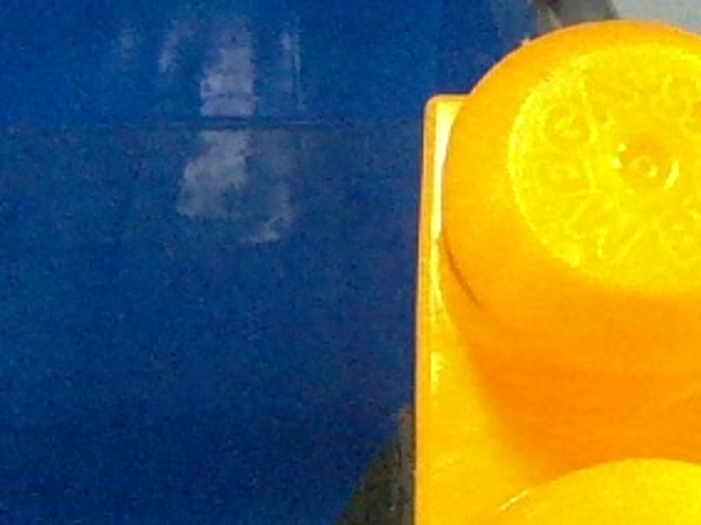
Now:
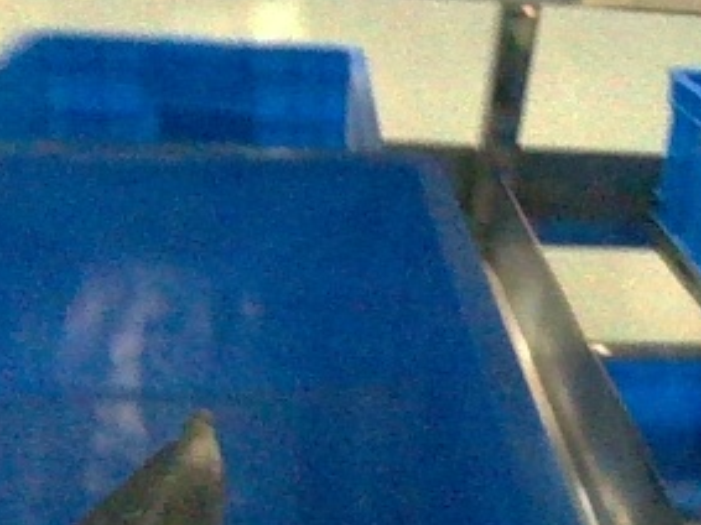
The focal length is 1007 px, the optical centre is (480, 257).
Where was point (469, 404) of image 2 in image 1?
hidden
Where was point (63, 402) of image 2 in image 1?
[111, 132]
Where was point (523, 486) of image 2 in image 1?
hidden
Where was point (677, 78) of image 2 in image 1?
out of view
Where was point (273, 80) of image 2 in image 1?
out of view
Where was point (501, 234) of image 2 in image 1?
out of view
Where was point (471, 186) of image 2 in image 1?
out of view
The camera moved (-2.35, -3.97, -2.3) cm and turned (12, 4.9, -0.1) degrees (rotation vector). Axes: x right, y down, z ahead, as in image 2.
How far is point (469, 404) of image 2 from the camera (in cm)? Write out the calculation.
In image 1: hidden, so can't triangulate
Estimated depth ≈ 44.1 cm
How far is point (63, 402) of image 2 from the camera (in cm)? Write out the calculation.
In image 1: (111, 132)
Lens distortion: small
Corrected for the turn = (111, 132) rotated by (-12, -4.9, 0.1) degrees = (11, 342)
Parallax in y = 342 - 402 = -60 px
Pixels from centre = 342 - 257 = 85 px
Depth = (focal length × move down - pixels from centre × move ahead) / parallax = (1007 × (-3.97) - 85 × (-2.3)) / (-60) = (-3997.79 - (-195.5)) / (-60) = -3802.29 / (-60) = 63.4 cm
